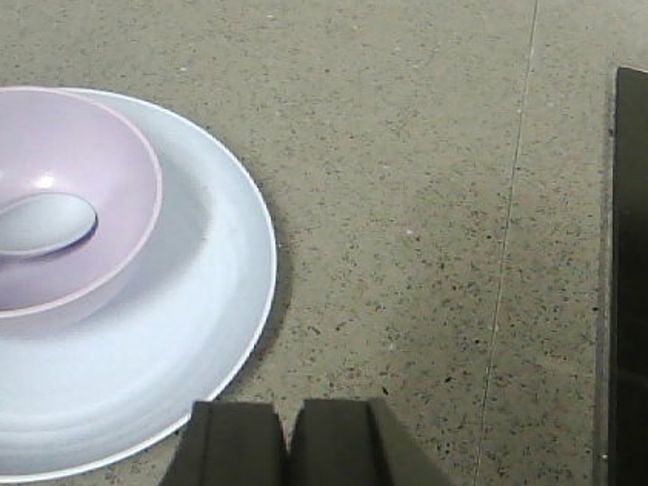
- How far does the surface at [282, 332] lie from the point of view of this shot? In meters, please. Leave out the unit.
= 0.386
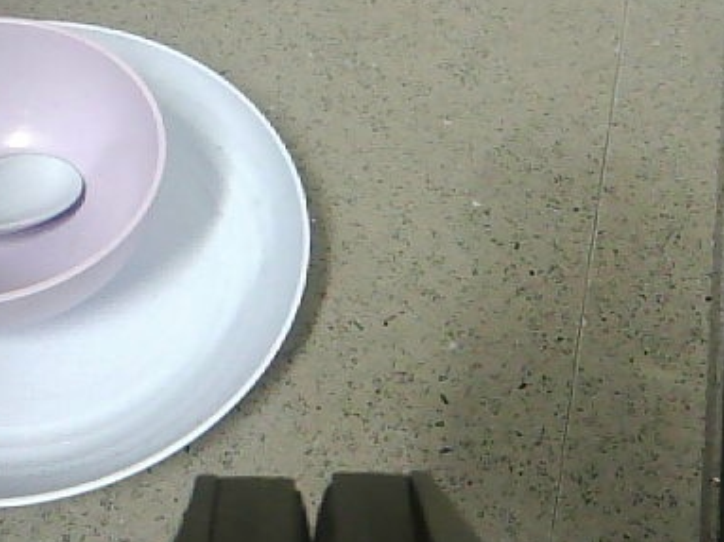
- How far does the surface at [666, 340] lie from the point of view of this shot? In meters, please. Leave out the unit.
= 0.402
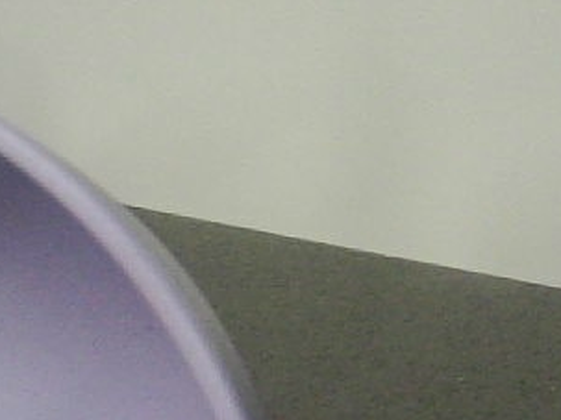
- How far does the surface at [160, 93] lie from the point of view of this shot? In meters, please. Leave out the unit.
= 0.798
